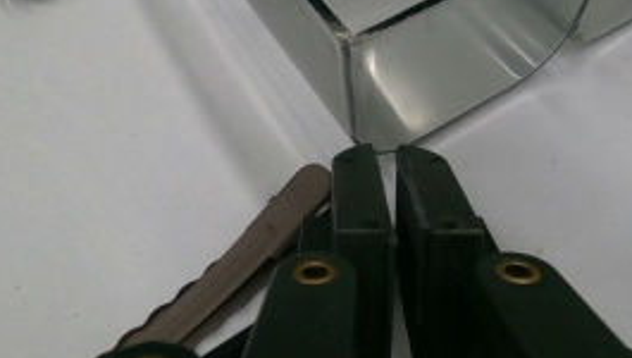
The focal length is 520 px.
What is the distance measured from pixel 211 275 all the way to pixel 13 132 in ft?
0.229

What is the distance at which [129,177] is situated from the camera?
125 millimetres

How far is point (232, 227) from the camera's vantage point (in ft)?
0.381

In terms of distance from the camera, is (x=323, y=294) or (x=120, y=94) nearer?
(x=323, y=294)

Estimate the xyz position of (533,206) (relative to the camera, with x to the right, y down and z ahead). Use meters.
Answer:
(0.047, 0.006, 0.111)

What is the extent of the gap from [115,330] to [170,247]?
20 millimetres

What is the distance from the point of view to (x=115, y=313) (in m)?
0.110

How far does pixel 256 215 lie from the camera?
11.7cm

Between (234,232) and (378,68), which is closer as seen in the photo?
(378,68)

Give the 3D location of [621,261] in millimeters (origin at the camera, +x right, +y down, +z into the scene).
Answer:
(63, 17, 104)

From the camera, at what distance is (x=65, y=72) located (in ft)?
0.470

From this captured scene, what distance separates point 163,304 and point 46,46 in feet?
0.285

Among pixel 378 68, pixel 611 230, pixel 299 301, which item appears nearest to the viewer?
pixel 299 301

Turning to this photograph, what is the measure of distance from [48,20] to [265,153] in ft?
0.274

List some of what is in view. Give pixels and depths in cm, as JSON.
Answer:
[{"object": "stick", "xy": [220, 278], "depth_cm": 10.7}, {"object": "box", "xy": [459, 46], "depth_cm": 9.5}]

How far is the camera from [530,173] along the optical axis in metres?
0.115

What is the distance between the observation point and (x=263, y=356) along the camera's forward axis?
0.054 meters

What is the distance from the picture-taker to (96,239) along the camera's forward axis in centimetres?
11.8
